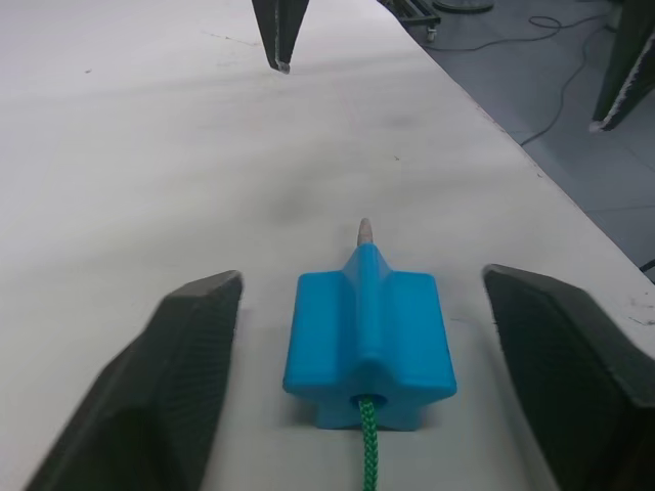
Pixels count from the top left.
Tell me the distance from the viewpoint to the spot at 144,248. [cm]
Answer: ~13.2 cm
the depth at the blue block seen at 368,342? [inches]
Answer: ~2.8 in
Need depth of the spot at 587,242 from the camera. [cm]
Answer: ~12.7 cm
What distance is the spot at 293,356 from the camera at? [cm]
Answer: ~7.9 cm
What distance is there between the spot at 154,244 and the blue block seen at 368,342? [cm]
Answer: ~9.0 cm
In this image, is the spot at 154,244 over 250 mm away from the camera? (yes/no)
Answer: no
